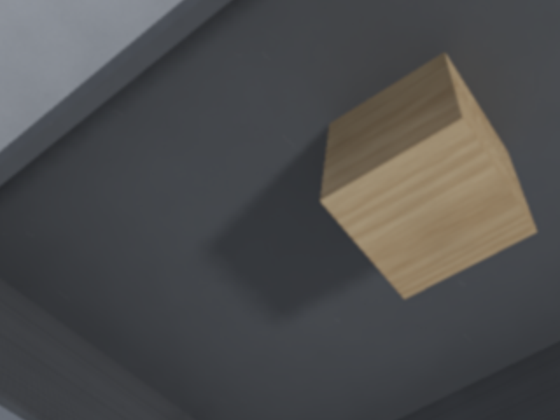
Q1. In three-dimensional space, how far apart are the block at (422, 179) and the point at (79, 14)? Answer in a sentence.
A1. The point at (79, 14) lies at a distance from the block at (422, 179) of about 11.8cm.

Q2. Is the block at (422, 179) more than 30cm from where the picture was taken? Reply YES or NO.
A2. NO

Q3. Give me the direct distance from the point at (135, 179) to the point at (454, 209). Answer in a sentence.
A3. From the point at (135, 179) to the point at (454, 209) it is 11.7cm.

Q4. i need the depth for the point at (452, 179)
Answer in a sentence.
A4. From where the picture was taken, the point at (452, 179) is about 16.7cm away.

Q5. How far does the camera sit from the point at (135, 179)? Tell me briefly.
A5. The point at (135, 179) sits 23.6cm from the camera.

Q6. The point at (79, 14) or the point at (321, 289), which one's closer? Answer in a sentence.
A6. Between the point at (321, 289) and the point at (79, 14), the one that comes first in depth is the point at (79, 14).

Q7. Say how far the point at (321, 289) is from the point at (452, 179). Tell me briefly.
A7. The point at (321, 289) and the point at (452, 179) are 10.1cm apart.

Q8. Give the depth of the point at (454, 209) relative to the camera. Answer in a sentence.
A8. The image puts the point at (454, 209) at a depth of 17.2cm.

